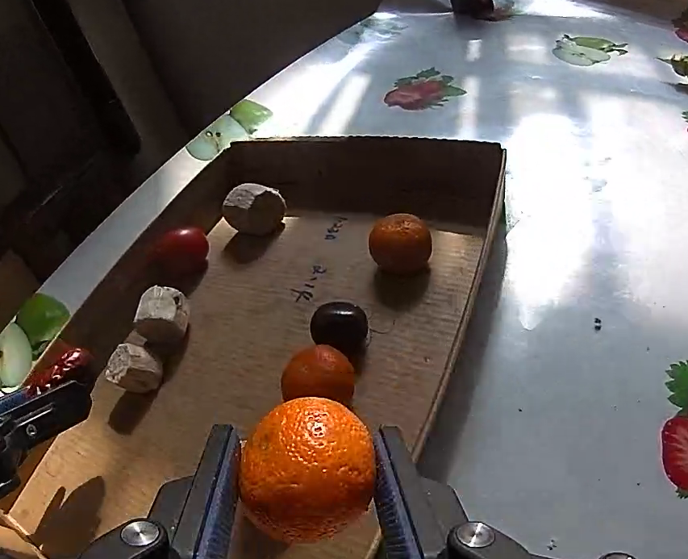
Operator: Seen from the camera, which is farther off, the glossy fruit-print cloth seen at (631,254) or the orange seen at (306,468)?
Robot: the glossy fruit-print cloth
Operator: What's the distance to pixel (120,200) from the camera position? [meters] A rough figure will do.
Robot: 1.53 meters
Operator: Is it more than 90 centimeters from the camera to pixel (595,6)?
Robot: no
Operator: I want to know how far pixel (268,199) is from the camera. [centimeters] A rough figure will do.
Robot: 30 centimeters
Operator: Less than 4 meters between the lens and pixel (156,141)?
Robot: yes
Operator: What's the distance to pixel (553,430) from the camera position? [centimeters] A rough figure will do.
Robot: 18 centimeters
